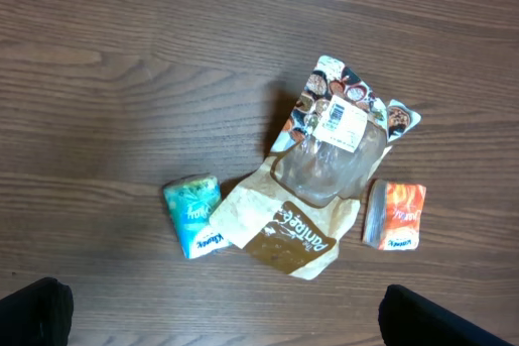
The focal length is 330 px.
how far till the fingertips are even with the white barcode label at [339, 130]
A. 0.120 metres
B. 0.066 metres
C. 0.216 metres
C
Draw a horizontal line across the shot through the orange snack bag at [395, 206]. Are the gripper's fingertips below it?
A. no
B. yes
B
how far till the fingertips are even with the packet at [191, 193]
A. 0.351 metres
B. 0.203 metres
B
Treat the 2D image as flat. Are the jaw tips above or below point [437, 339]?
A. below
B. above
B
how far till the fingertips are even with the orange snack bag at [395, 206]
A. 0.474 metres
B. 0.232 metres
B
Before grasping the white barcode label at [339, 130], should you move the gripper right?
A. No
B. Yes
B
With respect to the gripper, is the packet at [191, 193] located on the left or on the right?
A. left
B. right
A
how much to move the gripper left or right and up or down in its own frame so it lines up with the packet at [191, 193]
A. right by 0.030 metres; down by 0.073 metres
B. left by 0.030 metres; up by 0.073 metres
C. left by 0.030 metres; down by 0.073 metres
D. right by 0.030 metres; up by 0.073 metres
C
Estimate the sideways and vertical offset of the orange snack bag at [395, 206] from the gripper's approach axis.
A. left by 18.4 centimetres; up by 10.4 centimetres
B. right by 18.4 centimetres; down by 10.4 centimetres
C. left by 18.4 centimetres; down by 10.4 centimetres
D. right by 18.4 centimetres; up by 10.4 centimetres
B
